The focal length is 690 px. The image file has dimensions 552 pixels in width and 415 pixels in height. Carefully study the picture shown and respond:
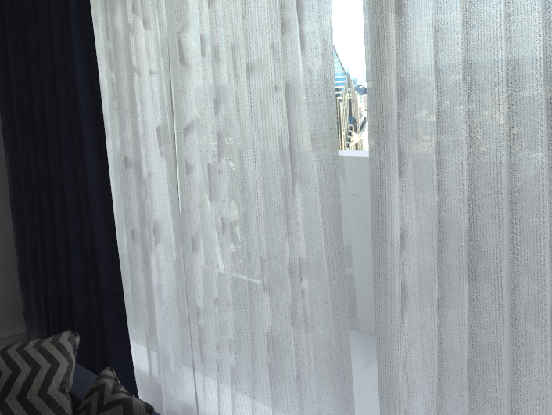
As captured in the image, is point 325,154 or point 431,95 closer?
point 431,95

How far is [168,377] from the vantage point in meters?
3.69

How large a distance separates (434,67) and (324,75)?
18.7 inches

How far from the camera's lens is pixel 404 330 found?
2.19m

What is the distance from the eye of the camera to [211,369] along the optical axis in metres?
3.33

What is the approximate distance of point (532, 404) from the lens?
1.96 meters

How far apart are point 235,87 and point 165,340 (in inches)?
59.3

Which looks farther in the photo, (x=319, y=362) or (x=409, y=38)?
(x=319, y=362)

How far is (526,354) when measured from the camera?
1.93 metres

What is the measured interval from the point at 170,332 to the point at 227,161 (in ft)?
3.52

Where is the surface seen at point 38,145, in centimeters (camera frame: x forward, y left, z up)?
(431, 148, 39)

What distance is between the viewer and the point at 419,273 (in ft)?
7.10

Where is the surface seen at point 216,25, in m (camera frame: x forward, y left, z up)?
(2.84, 0.25, 0.76)

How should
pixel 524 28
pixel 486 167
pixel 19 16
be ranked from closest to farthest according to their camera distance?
pixel 524 28 → pixel 486 167 → pixel 19 16

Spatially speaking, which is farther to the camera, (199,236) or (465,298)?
(199,236)

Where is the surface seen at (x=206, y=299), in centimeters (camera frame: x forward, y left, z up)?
(325, 33, -43)

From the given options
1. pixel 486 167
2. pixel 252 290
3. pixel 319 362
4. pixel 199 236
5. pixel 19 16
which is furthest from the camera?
pixel 19 16

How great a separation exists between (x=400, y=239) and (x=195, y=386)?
68.5 inches

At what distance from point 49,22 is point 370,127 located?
254 cm

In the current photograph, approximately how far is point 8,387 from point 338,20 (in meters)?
1.95

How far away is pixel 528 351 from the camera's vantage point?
1.93 meters

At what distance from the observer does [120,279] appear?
151 inches

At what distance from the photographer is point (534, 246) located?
6.19 feet
